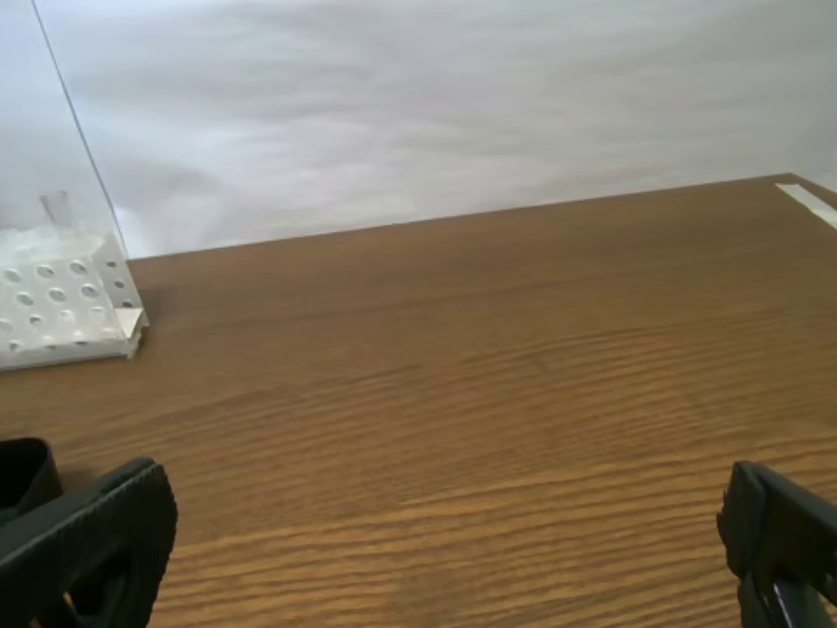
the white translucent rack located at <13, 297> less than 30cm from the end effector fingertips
No.
